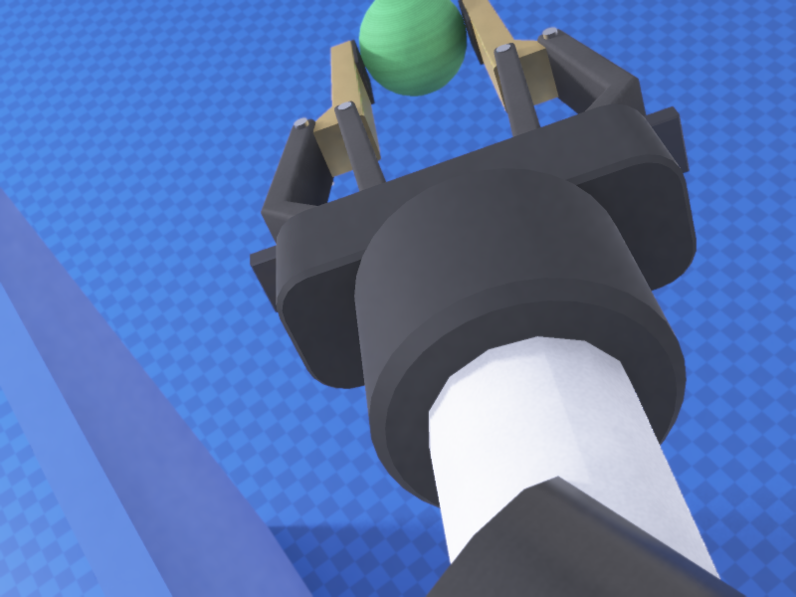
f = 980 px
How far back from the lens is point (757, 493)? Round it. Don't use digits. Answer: One hundred thirty centimetres.
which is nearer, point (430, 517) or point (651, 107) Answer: Point (430, 517).
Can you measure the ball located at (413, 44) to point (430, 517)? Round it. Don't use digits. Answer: One hundred ten centimetres.
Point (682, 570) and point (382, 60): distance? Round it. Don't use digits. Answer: Twenty-five centimetres.
